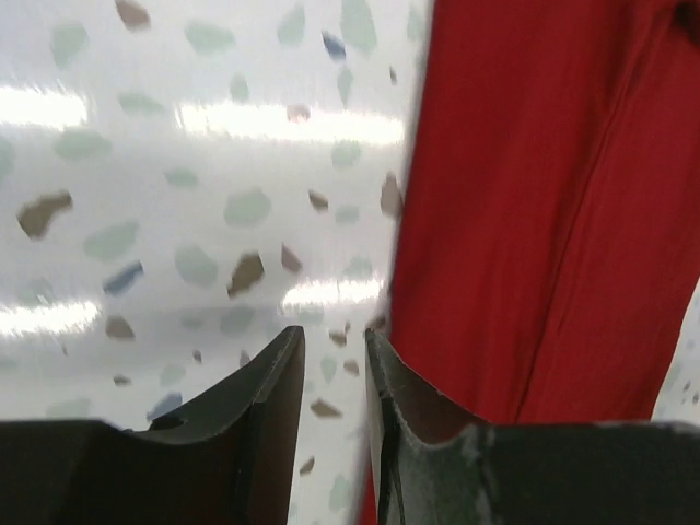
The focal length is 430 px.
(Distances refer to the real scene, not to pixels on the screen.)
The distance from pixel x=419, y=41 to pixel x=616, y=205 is 15.1 cm.
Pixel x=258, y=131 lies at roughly 16.9 cm from the camera.
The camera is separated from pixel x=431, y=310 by 21.1 cm.
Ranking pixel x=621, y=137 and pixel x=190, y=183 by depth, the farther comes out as pixel x=621, y=137.
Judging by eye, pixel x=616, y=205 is 24.6 cm from the camera.
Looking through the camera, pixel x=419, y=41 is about 18.6 cm away.
